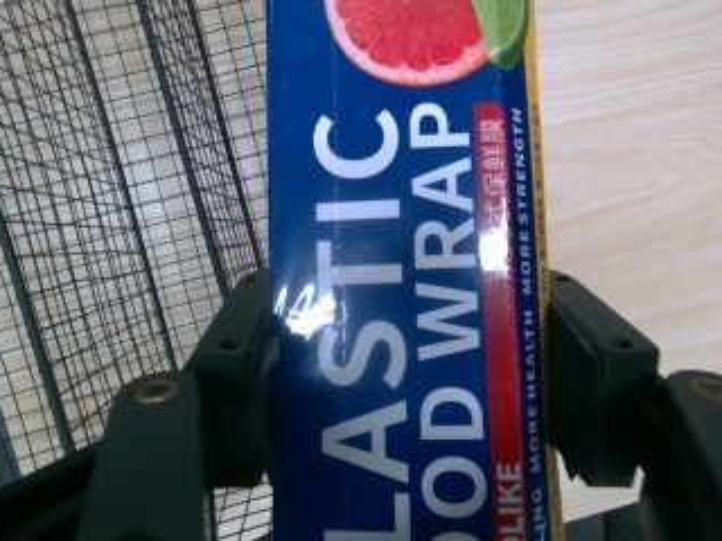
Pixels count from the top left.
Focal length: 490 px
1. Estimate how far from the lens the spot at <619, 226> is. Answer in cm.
36cm
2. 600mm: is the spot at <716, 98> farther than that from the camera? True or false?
False
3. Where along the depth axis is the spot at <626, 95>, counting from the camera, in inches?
14in
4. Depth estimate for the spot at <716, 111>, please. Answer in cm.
36cm
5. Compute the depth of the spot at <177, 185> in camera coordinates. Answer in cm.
32cm
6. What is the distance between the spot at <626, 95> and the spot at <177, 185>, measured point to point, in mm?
321mm
